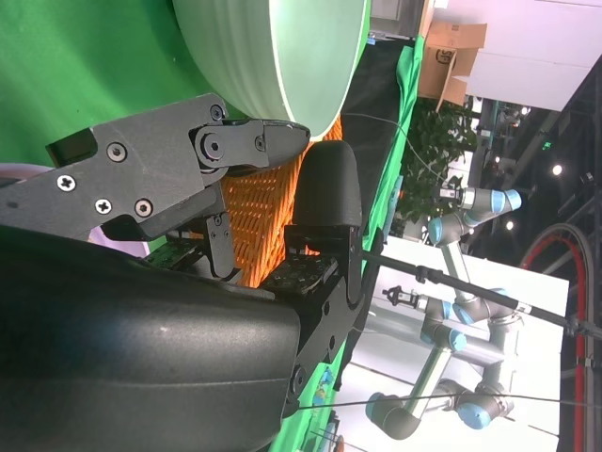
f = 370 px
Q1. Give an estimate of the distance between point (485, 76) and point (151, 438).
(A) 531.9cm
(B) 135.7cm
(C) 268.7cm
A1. C

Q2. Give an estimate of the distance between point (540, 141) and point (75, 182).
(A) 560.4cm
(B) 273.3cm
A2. A

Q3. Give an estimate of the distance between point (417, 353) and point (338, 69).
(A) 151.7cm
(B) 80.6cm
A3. A

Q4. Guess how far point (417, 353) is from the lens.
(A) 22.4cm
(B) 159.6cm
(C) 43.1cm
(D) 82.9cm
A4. B

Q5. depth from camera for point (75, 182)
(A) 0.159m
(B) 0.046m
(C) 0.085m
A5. C

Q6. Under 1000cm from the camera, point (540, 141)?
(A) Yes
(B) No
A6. A

